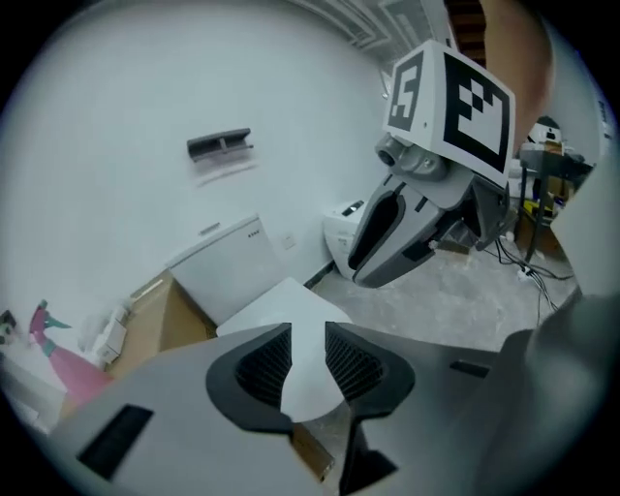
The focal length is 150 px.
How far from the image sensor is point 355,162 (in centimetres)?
123.9

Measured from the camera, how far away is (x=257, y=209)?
762 millimetres

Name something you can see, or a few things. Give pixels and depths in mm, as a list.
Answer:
- lid [292, 309]: 442 mm

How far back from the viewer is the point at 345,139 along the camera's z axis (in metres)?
1.10

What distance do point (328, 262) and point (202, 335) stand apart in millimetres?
1033

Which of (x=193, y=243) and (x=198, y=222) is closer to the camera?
(x=193, y=243)

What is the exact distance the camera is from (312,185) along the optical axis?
973 millimetres

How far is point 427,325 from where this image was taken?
61.4 cm

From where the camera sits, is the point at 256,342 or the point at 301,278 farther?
the point at 301,278

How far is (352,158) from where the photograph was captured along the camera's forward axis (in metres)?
1.21

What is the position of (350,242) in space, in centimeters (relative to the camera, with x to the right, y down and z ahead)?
(24.6, -4.2, 87.8)

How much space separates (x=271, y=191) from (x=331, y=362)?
0.85m

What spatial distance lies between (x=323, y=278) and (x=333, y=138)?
1.16 m

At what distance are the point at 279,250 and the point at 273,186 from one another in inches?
15.33

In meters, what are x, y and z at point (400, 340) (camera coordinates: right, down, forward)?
(0.055, 0.055, 0.072)

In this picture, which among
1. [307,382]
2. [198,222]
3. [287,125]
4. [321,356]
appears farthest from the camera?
[287,125]

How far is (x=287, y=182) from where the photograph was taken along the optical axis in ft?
2.77

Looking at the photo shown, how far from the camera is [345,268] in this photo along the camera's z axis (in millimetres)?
1069
